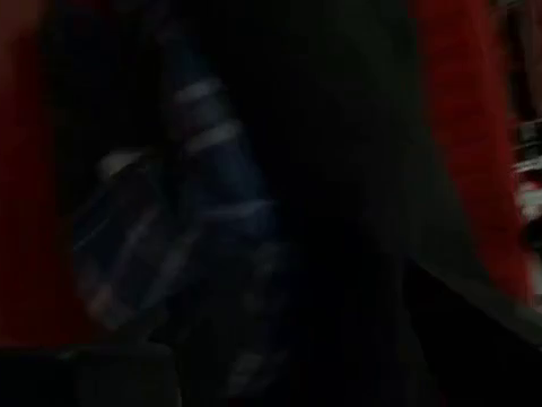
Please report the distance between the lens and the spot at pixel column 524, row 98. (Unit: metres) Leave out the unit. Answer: 3.304
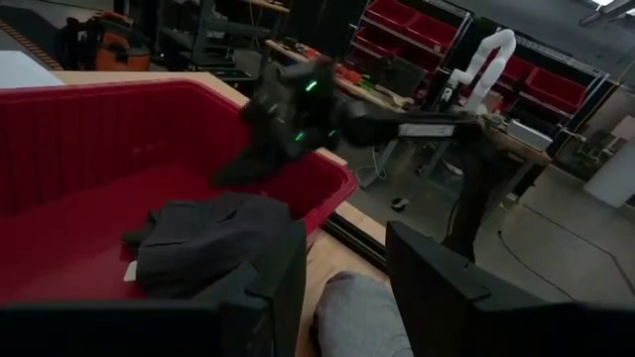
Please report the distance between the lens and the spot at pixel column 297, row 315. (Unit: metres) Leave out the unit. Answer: 0.087
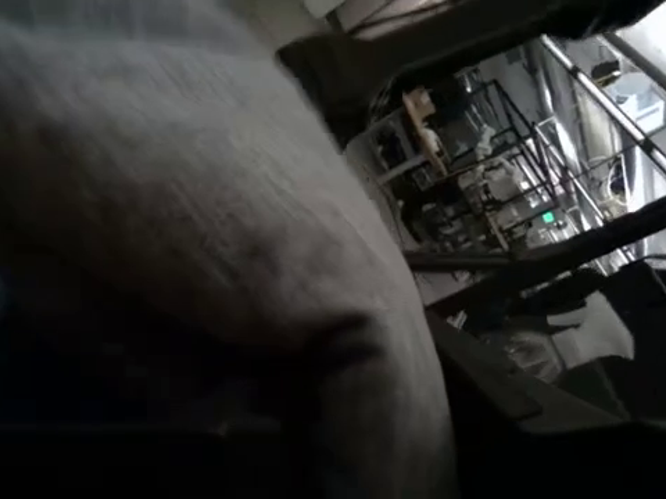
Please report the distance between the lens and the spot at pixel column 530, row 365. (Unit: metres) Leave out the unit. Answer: 0.412
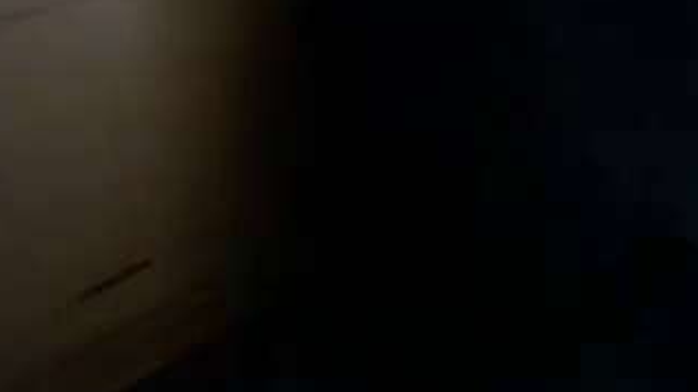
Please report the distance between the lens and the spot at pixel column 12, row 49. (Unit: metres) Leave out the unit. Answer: 0.077
